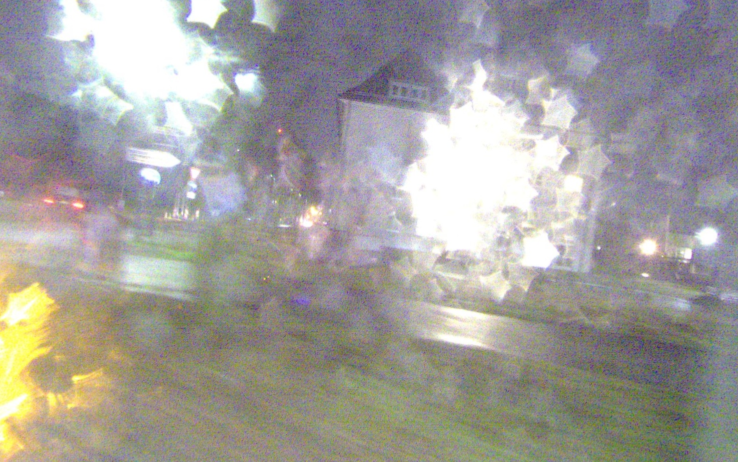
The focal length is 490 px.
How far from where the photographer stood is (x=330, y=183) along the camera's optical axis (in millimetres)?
42381

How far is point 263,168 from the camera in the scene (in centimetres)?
1915

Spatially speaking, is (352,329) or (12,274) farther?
(352,329)

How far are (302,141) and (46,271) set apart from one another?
8903 mm

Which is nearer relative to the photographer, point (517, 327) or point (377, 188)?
point (517, 327)

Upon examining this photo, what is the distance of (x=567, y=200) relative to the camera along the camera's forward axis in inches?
1702

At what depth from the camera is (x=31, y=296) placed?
6962 millimetres

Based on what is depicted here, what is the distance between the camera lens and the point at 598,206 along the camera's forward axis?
43316 millimetres

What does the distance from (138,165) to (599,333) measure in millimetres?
15827

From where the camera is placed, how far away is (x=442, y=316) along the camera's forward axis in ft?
29.9

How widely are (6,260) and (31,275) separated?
235 cm

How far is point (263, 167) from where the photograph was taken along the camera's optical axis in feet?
63.0

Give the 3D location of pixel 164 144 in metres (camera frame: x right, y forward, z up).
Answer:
(-7.22, 18.07, 2.95)

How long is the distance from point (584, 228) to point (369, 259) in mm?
31221

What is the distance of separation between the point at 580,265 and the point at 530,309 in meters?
35.5

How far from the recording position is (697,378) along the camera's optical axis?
6545mm

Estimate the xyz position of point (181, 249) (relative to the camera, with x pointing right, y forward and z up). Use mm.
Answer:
(-5883, 15921, -562)

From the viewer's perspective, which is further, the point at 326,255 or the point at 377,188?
the point at 377,188

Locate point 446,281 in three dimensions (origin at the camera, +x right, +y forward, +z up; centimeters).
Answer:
(247, 1553, -155)

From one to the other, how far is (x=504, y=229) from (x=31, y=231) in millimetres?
34744

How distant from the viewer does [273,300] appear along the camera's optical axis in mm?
9050

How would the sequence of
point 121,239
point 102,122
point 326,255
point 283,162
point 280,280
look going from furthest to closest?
point 326,255 > point 283,162 > point 280,280 > point 121,239 > point 102,122

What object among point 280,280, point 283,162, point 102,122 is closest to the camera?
point 102,122
